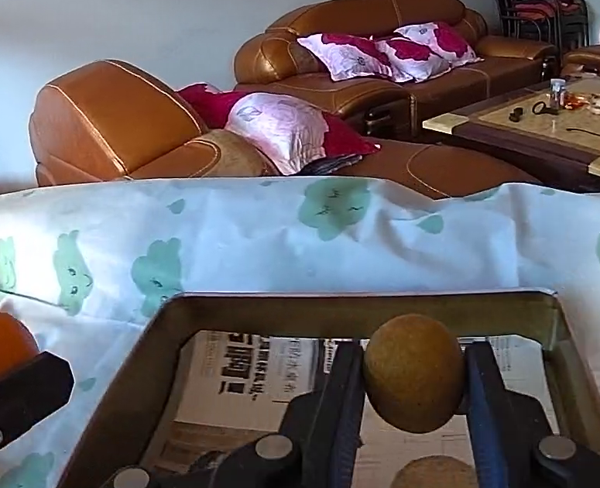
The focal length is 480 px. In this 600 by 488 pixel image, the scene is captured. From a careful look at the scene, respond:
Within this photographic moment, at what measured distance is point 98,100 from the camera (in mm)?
1212

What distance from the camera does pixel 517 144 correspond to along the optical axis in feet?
4.460

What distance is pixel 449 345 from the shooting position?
11.1cm

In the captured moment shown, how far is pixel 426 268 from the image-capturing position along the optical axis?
0.241m

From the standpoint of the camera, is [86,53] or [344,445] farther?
[86,53]

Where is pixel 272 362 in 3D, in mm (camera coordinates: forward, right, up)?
(250, -16, -63)

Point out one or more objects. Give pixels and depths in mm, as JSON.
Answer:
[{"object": "yellow-brown round fruit", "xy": [414, 383], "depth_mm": 106}]

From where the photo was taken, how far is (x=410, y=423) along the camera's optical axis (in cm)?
10.8

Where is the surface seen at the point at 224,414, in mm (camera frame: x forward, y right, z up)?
(231, -42, -86)

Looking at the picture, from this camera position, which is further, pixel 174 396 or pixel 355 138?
pixel 355 138

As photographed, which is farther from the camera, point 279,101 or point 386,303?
point 279,101

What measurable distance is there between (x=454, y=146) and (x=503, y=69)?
1601 mm

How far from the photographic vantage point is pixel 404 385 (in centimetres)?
10.7

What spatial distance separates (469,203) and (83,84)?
132.8 centimetres

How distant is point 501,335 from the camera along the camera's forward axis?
0.224m

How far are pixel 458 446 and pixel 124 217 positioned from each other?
0.869 feet

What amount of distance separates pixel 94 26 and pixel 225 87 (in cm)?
88.0

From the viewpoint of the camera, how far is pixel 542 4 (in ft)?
10.265
